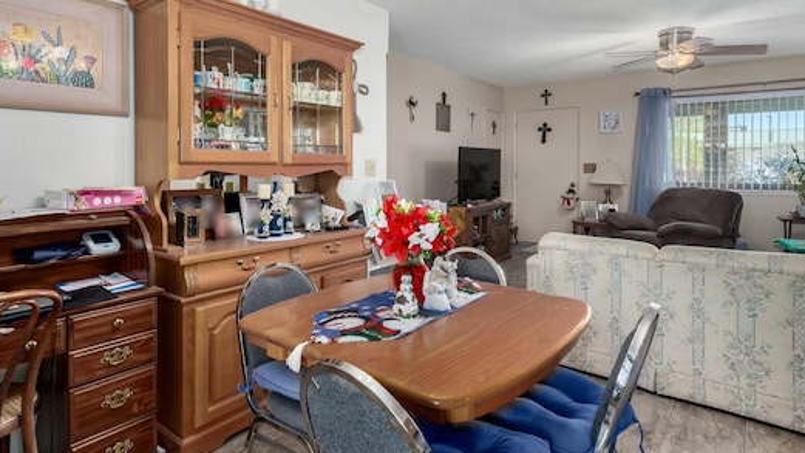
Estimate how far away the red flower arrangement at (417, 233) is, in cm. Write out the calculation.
Edges: (366, 233), (457, 232)
Real size ≈ 32.1 cm
Apparent size = √((457 - 366)² + (233 - 232)²) = 91 px
Focal length ≈ 450 px
Distance = focal length · real size / apparent size = 450 · 32.1 / 91 = 158.7 cm
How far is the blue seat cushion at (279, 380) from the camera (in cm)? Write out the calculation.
Edges: (252, 372), (300, 389)
Real size ≈ 18.3 cm
Apparent size = √((300 - 252)² + (389 - 372)²) = 51 px
Distance = focal length · real size / apparent size = 450 · 18.3 / 51 = 161.5 cm
